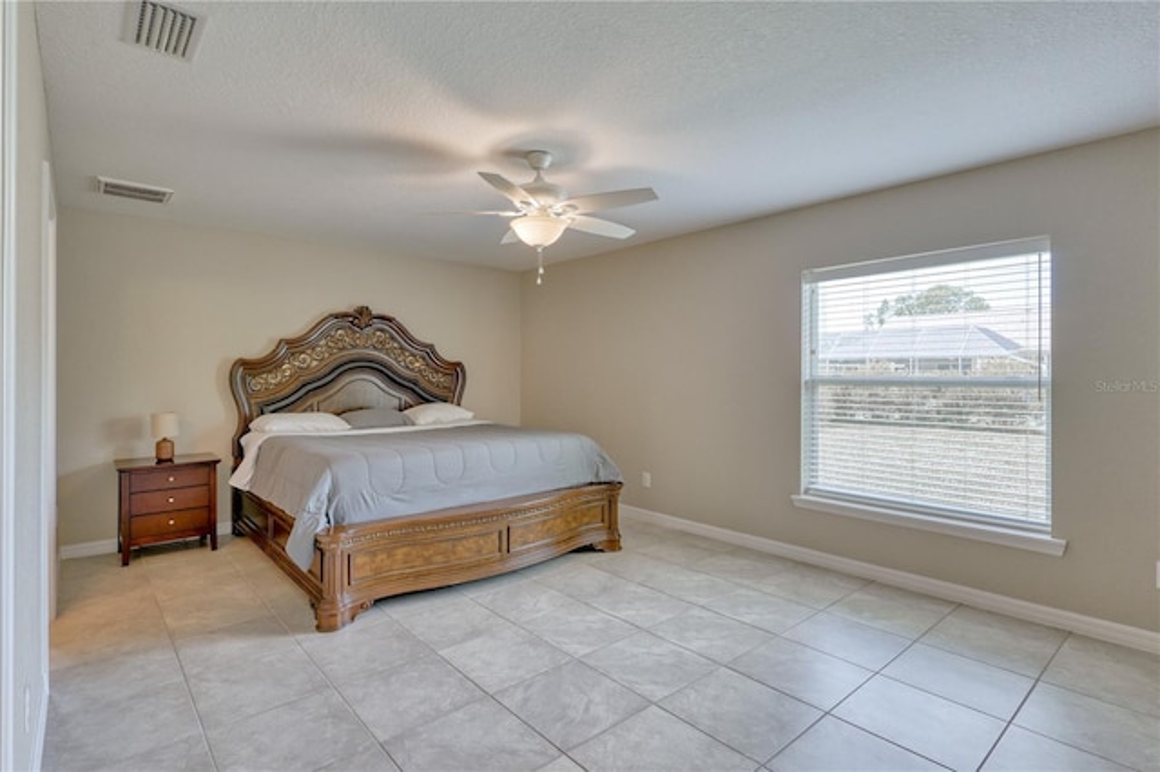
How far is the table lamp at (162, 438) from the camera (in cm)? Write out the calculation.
Opposite edges: (164, 412), (164, 463)
Physical size ≈ 36.5 cm
Size in the image = 463 − 412 = 51 px
Focal length ≈ 590 px
Depth = focal length × physical size ÷ size in the image = 590 × 36.5 ÷ 51 = 422.3 cm
